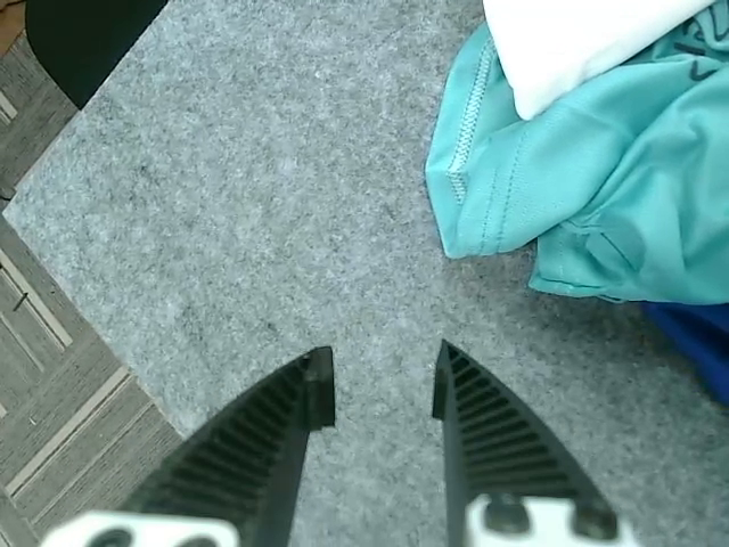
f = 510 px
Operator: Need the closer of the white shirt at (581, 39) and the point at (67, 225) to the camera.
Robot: white shirt at (581, 39)
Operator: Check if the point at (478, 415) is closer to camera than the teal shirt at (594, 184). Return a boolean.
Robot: True
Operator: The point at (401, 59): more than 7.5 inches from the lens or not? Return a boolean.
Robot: True
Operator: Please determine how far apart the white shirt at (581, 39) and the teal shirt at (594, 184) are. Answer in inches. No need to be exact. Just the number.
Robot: 2
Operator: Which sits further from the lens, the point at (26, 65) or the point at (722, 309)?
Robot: point at (26, 65)
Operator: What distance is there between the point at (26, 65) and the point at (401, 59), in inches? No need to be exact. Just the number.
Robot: 53
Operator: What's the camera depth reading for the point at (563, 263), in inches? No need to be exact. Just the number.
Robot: 8
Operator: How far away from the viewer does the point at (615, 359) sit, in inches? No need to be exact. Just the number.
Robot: 9
